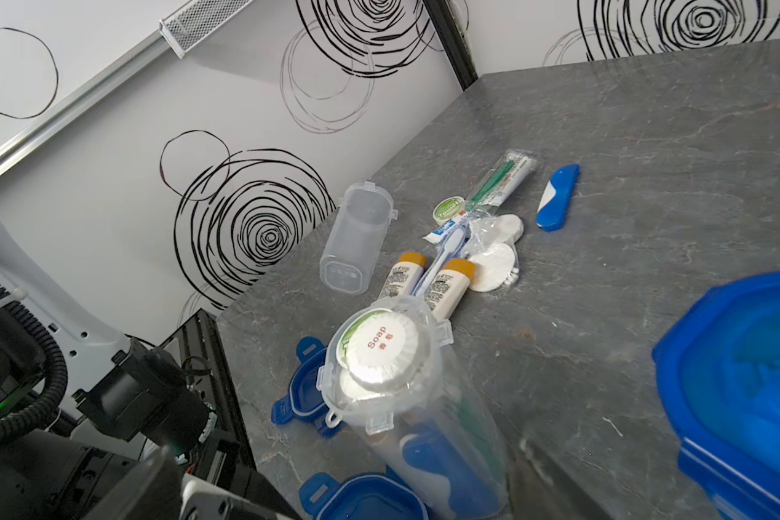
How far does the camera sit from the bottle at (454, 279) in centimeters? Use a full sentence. The camera sees the bottle at (454, 279) at a depth of 42.5 centimetres.
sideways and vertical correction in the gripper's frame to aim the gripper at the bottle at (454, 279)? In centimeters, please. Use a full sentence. In the gripper's frame, pointing the fingers straight at the bottle at (454, 279) calls for a shift of 10.8 centimetres right and 14.4 centimetres down.
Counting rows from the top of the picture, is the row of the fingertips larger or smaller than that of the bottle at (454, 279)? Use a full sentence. The row number is larger for the fingertips.
